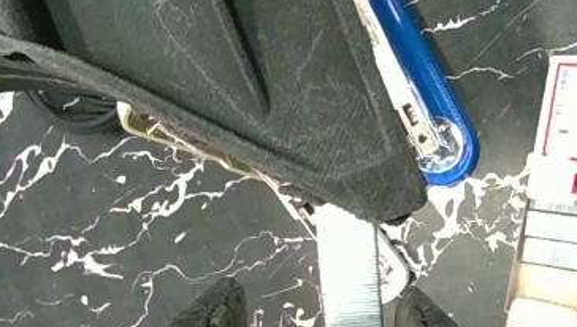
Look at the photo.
From the camera, how far is the surface at (222, 135) in cm?
Answer:
13.5 cm.
Which is the more faraway one, the surface at (574, 16) or the surface at (197, 10)?
Answer:
The surface at (574, 16).
Give me the depth of the surface at (530, 246). Give it in cm.
Answer:
32.6 cm.
What depth would a depth sensor at the camera report for the surface at (89, 184) in cm?
Answer:
47.3 cm.
Estimate how far from the lens the surface at (111, 200) is. Give it in cm.
Answer:
46.3 cm.
Depth reading at the surface at (263, 143) in cm?
Answer:
13.6 cm.
Measure the straight-line distance from the surface at (263, 143) to the surface at (111, 200). Give it in cm.
Answer:
34.7 cm.
